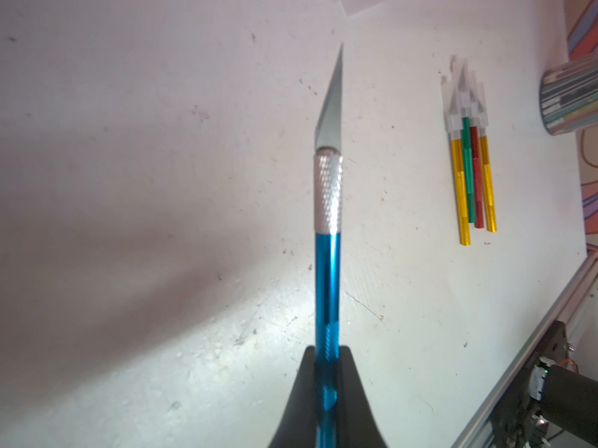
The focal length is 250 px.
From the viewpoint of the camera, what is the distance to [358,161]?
174 millimetres

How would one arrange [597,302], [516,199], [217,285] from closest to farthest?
[217,285]
[516,199]
[597,302]

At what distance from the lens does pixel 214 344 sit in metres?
0.137

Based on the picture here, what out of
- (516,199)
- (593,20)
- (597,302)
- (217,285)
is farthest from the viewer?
(597,302)

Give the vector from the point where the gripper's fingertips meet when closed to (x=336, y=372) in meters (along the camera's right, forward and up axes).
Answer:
(0.002, -0.017, 0.006)

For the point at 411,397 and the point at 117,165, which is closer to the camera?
the point at 117,165

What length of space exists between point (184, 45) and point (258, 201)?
0.259 ft

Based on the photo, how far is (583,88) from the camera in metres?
0.261

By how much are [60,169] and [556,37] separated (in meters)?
0.555

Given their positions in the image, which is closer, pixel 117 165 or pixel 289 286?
pixel 117 165

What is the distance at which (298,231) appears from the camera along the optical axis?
0.156m

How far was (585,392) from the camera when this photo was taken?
0.245 metres

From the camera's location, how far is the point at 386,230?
0.187 meters

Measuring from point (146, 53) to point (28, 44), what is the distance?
0.038 metres

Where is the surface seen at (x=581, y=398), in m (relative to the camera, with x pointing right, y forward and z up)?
(0.308, 0.244, -0.179)

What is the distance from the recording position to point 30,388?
0.358 ft

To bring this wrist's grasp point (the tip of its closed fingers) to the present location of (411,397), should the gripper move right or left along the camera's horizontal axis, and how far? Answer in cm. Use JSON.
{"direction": "right", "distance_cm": 8.5}

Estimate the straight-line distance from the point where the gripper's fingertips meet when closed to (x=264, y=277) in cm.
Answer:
6.3

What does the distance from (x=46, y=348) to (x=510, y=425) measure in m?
0.405

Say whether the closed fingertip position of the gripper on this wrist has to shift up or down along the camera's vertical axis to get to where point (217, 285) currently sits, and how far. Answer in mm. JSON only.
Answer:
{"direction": "up", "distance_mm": 19}

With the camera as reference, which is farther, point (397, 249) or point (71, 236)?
point (397, 249)

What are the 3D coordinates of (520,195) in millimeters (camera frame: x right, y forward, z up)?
(271, 280, 33)

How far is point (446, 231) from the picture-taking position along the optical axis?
22.0cm

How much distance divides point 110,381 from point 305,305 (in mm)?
97

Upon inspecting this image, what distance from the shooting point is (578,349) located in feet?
1.219

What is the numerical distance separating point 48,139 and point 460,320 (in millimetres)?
309

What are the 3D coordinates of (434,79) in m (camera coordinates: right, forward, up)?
(0.120, 0.208, 0.119)
